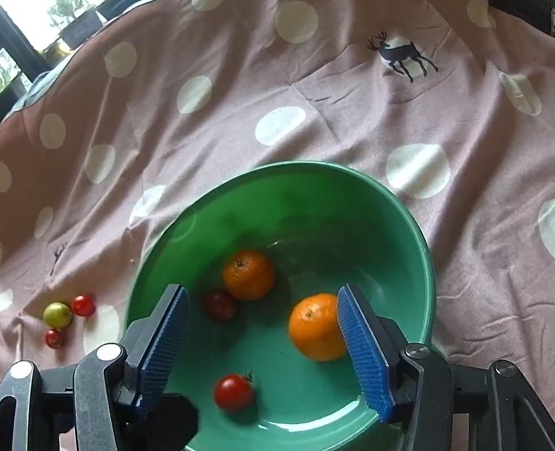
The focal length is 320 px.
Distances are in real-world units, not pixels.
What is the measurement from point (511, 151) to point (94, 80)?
64.1cm

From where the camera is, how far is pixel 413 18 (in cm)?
35.1

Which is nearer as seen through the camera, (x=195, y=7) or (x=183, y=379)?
(x=183, y=379)

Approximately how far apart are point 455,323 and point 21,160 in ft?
2.451

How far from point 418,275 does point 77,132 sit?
59.4 cm

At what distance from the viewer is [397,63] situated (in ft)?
1.159

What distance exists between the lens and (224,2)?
432 mm

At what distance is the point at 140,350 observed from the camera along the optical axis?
80mm

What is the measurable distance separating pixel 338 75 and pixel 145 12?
1.262 ft

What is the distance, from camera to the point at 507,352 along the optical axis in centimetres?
16.0

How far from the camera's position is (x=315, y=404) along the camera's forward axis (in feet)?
0.646

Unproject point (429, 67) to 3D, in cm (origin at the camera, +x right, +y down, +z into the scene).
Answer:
(20.1, -20.3, 34.6)

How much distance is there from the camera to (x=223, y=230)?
268 mm

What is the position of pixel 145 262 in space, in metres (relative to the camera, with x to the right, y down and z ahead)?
(-0.101, 0.029, 0.230)

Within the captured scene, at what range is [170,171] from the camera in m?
0.418

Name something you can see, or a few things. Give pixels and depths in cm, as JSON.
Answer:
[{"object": "tomato", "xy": [232, 391], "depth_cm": 20.2}, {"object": "yellow-green fruit", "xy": [57, 314], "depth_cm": 32.2}, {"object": "green bowl", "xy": [413, 225], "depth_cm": 16.0}]

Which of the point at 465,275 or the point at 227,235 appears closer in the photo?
the point at 465,275

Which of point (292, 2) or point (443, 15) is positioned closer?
point (443, 15)
